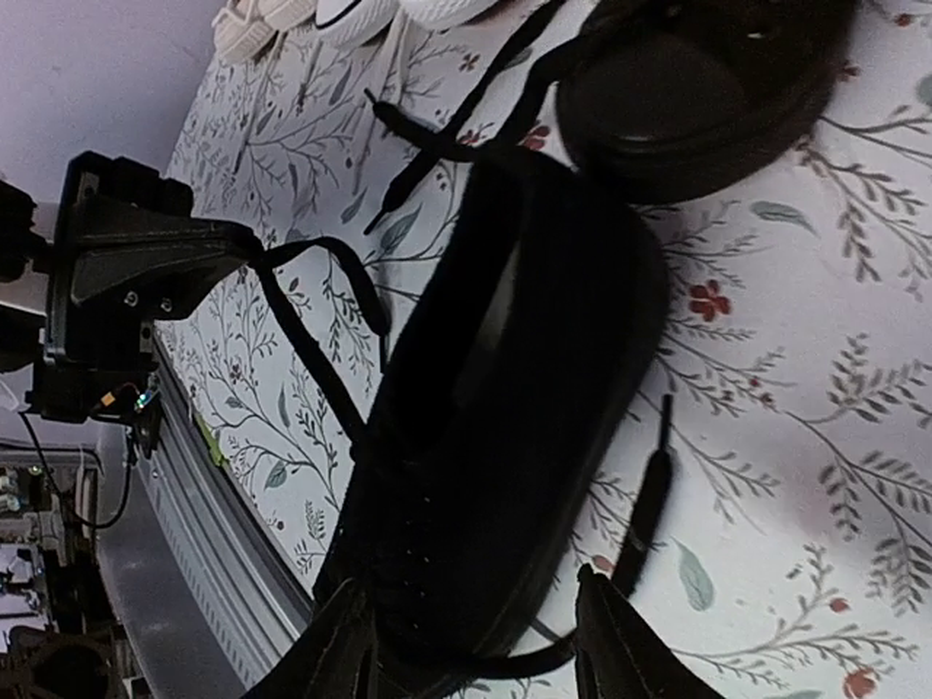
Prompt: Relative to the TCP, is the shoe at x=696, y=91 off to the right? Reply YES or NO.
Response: YES

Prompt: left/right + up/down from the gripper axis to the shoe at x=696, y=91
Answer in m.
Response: 0.062 m to the right / 0.102 m up

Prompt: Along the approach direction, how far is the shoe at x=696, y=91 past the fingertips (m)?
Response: 0.071 m

